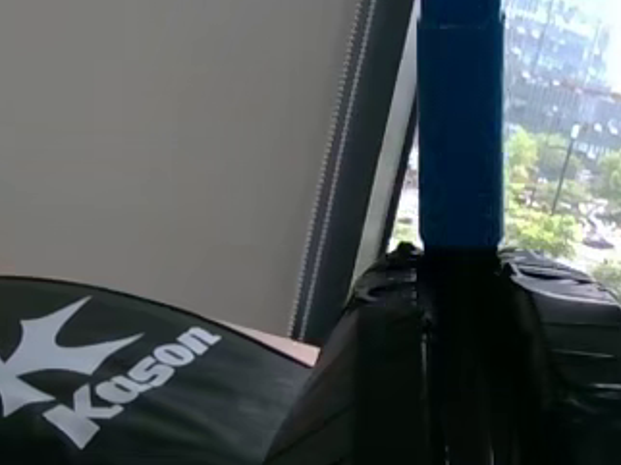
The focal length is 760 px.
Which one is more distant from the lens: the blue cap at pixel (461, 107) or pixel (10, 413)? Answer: pixel (10, 413)
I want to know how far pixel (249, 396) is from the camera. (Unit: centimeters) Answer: 38
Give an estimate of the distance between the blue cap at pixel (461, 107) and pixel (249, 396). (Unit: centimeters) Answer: 31
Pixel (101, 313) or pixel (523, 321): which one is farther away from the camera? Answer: pixel (101, 313)
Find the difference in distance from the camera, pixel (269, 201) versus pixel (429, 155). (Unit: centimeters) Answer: 68
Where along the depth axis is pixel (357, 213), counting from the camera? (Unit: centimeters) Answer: 77
